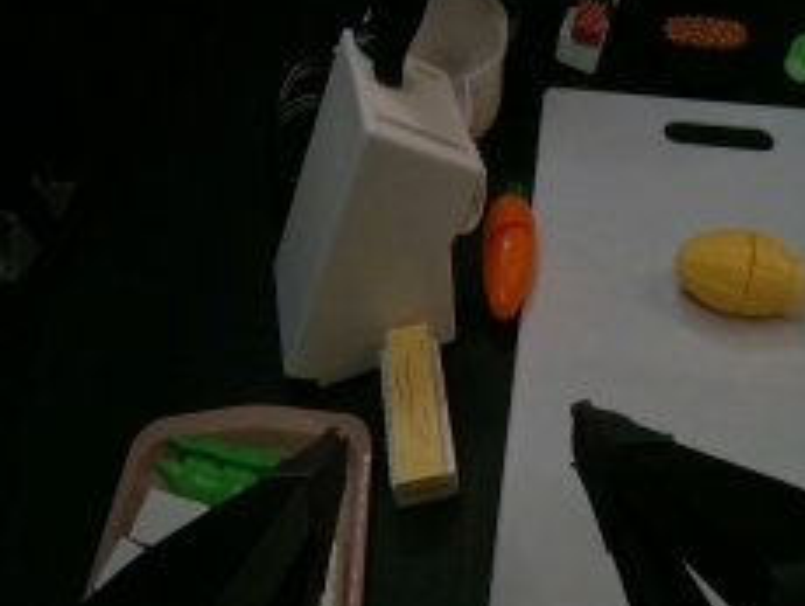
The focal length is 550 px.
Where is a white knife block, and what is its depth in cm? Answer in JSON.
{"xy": [390, 180], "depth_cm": 26.1}
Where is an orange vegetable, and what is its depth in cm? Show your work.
Pixel: (509, 232)
Opposite edges: (484, 253), (533, 253)
Apparent size = 533 − 484 = 49 px
Real size ≈ 3.1 cm
Distance = focal length × real size ÷ apparent size = 550 × 3.1 ÷ 49 = 34.8 cm
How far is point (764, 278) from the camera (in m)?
0.32
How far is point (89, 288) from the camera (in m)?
0.40
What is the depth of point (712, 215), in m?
0.39
